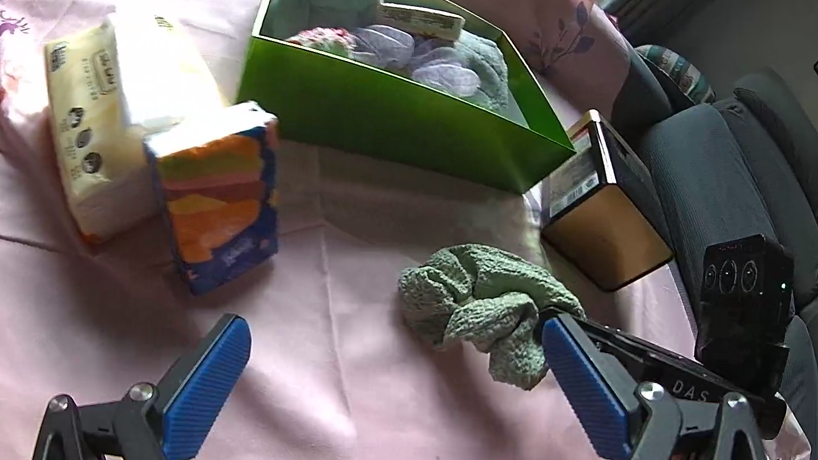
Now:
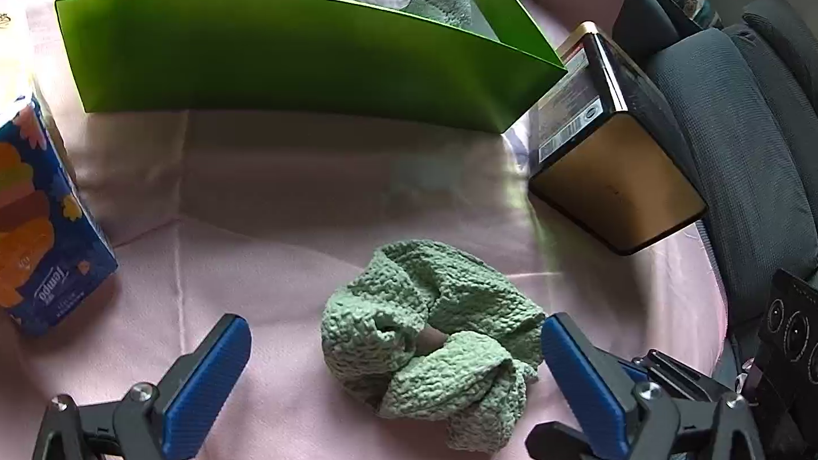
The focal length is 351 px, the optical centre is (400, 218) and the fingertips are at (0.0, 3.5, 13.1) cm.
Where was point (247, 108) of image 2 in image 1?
[359, 152]
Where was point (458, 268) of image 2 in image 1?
[494, 260]
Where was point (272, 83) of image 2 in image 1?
[384, 139]
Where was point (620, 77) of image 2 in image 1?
[613, 157]
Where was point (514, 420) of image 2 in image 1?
[539, 355]
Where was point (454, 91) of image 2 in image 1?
[493, 160]
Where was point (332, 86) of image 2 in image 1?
[421, 148]
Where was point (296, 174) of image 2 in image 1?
[396, 206]
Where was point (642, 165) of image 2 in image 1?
[625, 224]
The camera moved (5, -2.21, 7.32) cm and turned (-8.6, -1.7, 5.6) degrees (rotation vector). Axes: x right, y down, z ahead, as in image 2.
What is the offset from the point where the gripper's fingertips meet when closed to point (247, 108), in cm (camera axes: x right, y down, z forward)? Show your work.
Same point in image 1: (359, 152)
Lens distortion: too large to triangulate
Depth ≈ 15.8 cm
Right of the camera ≈ -7.7 cm
Down from the camera ≈ -5.5 cm
From the fingertips = (right, down, depth) − fingertips = (-7.7, -5.5, 15.8) − (0.0, 3.5, 13.1) = (-7.7, -9.0, 2.7) cm
If I closed now, would that point be between the fingertips? no
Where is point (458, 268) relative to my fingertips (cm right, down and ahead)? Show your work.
Same point in image 1: (494, 260)
Lens distortion: too large to triangulate
Depth ≈ 14.2 cm
Right of the camera = (x − centre x) × depth / focal length = (458 − 400) × 14.2 / 351 = 2.3 cm
Down from the camera = (y − centre y) × depth / focal length = (268 − 218) × 14.2 / 351 = 2.0 cm
From the fingertips = (right, down, depth) − fingertips = (2.3, 2.0, 14.2) − (0.0, 3.5, 13.1) = (2.3, -1.5, 1.1) cm
If I closed now, would that point be between the fingertips? maybe
